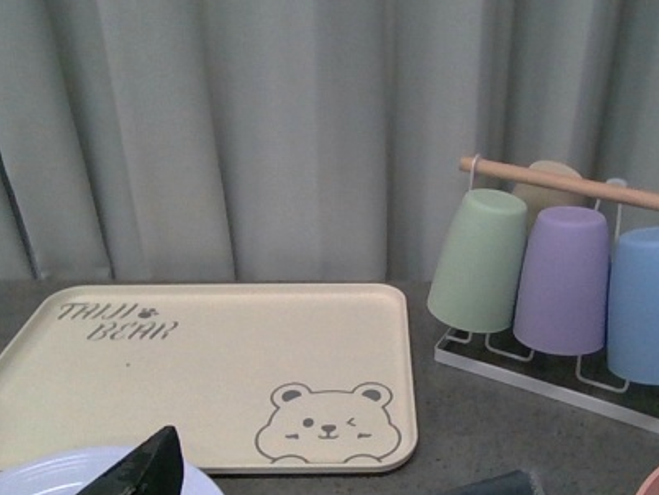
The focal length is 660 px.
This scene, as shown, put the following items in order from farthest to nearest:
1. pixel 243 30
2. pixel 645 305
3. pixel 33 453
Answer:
pixel 243 30 > pixel 33 453 > pixel 645 305

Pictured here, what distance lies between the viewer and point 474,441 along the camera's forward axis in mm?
512

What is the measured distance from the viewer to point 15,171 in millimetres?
707

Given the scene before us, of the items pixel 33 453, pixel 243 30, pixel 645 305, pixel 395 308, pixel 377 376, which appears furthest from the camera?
pixel 395 308

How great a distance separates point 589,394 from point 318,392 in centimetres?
23.7

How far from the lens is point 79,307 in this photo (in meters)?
0.728

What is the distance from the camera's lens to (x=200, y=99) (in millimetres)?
671

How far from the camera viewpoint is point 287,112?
0.670 metres

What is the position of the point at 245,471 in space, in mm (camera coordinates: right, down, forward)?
(-64, 170, 489)

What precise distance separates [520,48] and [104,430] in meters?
0.539

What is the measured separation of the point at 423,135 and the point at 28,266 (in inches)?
18.83

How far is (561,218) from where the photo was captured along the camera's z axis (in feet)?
1.650

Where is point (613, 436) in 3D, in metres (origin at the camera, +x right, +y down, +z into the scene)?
(0.233, 0.155, 0.507)

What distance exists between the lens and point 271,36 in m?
0.638

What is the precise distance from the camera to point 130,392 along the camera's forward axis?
592 millimetres

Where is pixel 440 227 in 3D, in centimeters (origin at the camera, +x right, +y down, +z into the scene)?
(12.6, -2.3, 73.6)

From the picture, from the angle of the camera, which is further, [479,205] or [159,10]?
[159,10]

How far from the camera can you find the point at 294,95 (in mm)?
660

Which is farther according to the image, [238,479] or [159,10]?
[159,10]

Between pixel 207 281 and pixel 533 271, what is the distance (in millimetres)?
393

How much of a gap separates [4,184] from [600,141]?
0.658 meters

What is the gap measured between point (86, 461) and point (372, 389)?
0.239 meters

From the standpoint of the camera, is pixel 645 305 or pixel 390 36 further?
pixel 390 36
